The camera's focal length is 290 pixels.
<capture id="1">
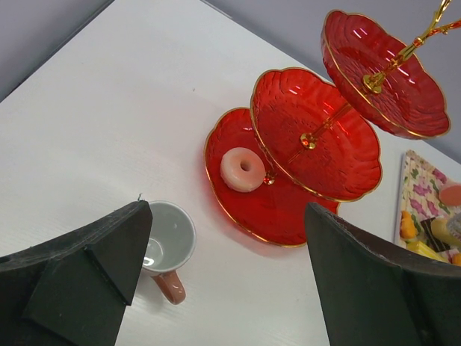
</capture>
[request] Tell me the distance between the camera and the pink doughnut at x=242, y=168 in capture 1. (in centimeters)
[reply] Estimated at 43.9cm.
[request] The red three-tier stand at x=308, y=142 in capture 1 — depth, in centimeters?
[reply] Approximately 37.5cm.
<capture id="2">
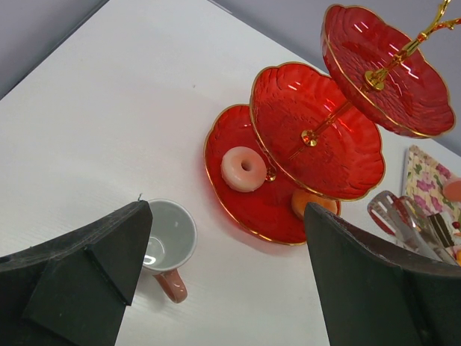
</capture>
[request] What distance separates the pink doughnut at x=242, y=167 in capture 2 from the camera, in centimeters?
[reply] About 43.3cm from the camera.
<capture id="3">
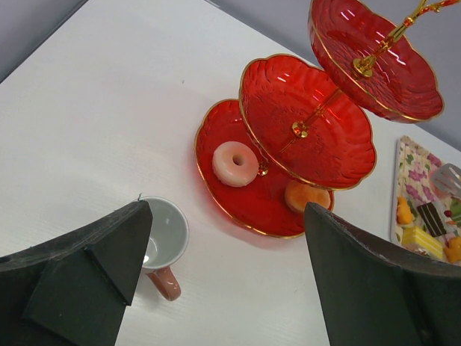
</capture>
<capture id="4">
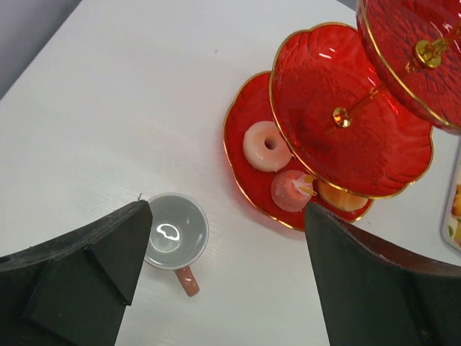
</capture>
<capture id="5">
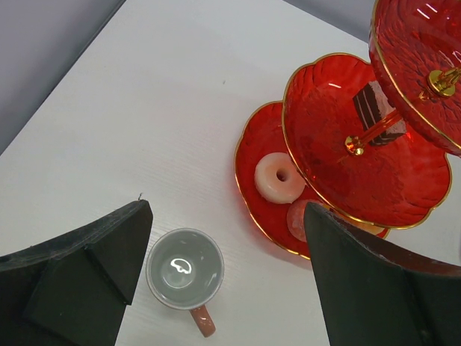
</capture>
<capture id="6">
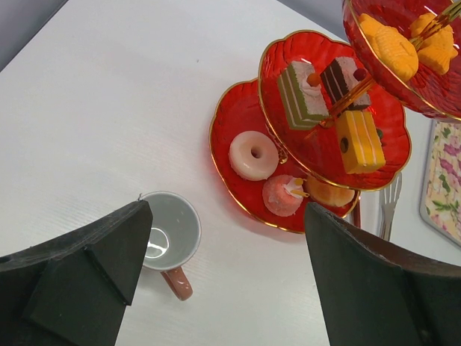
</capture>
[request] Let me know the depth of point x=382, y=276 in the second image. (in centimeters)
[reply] Maybe 6.8cm.
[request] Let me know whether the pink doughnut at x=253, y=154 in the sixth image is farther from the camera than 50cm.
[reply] no
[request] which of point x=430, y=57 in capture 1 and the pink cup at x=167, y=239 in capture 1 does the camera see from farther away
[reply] Point x=430, y=57 in capture 1.
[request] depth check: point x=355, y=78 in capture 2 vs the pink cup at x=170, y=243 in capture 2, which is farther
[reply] That would be the pink cup at x=170, y=243 in capture 2.
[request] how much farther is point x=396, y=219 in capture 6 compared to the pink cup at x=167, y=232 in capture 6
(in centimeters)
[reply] That's about 16.5cm.
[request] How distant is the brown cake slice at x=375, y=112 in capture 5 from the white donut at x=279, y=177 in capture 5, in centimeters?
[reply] My estimate is 14.2cm.
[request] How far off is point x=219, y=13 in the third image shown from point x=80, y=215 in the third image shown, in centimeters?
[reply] 50.4cm or so.
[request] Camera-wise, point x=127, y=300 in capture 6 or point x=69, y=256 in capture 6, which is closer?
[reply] Point x=69, y=256 in capture 6 is closer.
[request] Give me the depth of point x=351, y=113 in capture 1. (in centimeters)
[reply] 40.0cm or so.
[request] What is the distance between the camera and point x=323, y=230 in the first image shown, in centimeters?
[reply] Depth: 11.6cm.
